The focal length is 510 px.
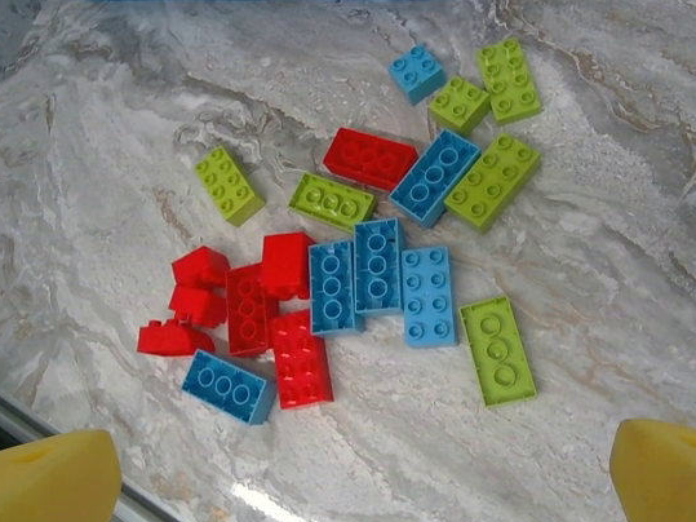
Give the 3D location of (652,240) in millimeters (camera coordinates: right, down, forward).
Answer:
(188, -12, 305)

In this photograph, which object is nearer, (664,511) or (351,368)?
(664,511)

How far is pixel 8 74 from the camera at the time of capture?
0.60m

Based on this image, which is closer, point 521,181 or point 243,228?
point 521,181

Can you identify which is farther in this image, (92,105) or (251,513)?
(92,105)

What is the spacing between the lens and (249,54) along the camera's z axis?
47.0 cm

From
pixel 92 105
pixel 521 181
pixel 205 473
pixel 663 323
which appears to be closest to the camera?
pixel 663 323

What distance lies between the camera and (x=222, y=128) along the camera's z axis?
0.45 m

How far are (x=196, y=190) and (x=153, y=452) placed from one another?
0.22 meters

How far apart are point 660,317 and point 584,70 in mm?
180

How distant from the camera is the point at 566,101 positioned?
350 mm

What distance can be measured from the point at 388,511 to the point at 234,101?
1.175 ft

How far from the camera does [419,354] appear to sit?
1.099 ft

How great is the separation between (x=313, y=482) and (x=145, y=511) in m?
0.14

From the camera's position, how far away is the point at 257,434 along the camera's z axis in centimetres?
35.8

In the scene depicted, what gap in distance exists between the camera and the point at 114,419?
15.92 inches

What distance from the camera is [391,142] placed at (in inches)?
14.29

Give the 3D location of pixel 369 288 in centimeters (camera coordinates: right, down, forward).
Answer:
(1.5, 1.8, 33.6)

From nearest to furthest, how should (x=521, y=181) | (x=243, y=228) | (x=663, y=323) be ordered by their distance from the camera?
(x=663, y=323)
(x=521, y=181)
(x=243, y=228)

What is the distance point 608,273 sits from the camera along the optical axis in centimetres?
30.8

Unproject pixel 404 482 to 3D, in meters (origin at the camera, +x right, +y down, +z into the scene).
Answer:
(0.036, 0.139, 0.315)

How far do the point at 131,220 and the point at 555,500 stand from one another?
401 mm

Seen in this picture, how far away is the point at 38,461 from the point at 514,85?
0.36m
